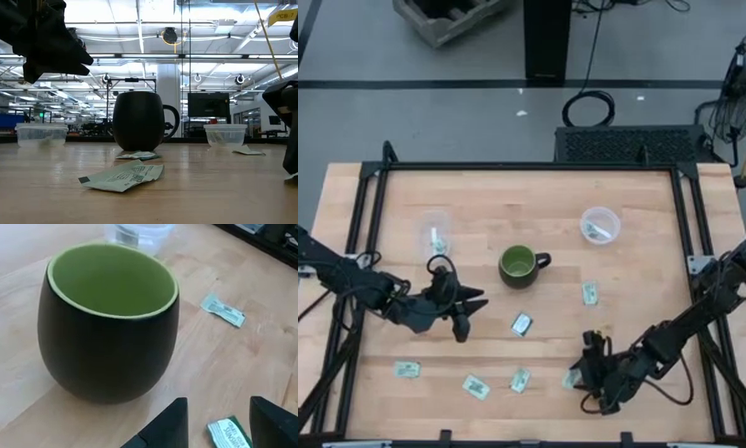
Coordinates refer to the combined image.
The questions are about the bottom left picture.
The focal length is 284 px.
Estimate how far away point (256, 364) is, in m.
0.337
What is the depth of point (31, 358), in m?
0.249
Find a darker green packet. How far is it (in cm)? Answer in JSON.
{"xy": [233, 447], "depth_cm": 24.9}
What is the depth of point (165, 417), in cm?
8.5
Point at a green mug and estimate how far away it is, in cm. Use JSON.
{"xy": [108, 319], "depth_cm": 16.4}
